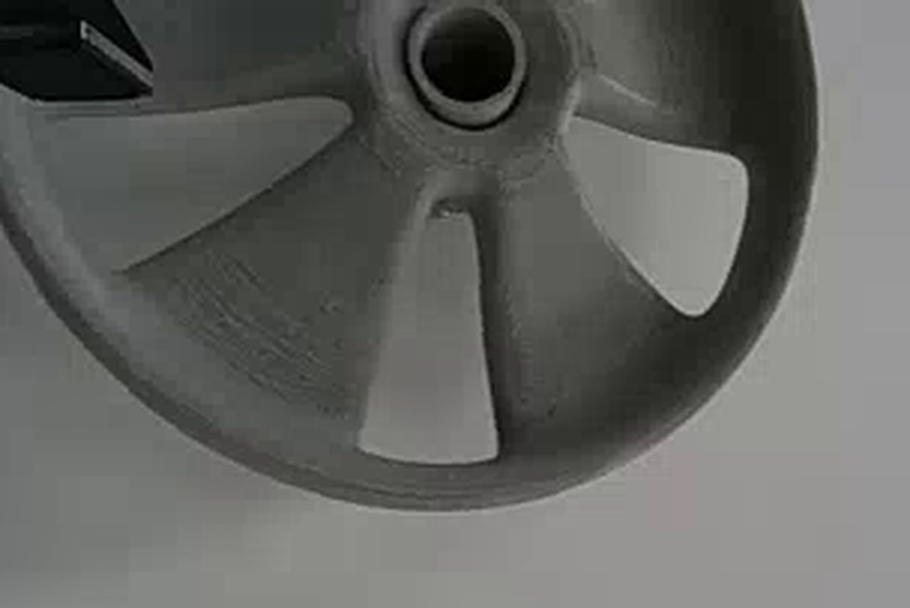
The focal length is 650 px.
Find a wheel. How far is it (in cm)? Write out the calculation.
Position in the image: (231, 318)
Edge pixels: (22, 253), (794, 253)
Apparent size = 794 - 22 = 772 px
Actual size ≈ 25.5 cm
Distance = focal length · actual size / apparent size = 650 · 25.5 / 772 = 21.5 cm
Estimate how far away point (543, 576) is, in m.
0.318
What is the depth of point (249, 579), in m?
0.296
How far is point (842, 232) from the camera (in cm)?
35.4
